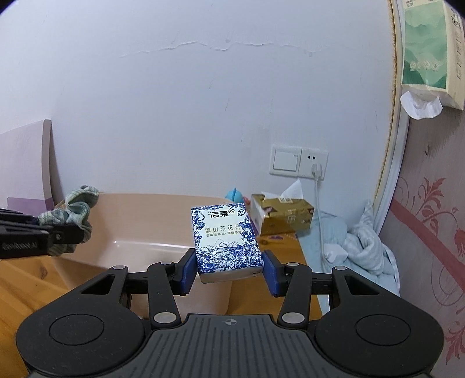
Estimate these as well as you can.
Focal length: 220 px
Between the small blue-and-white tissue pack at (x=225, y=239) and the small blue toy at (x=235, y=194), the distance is 40.9 centimeters.
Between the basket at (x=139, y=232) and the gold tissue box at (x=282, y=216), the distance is 31.1 centimeters.
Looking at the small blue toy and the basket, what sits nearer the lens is the basket.
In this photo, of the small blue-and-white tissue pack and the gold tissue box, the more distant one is the gold tissue box.
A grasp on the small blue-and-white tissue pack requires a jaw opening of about 4.0 centimeters.
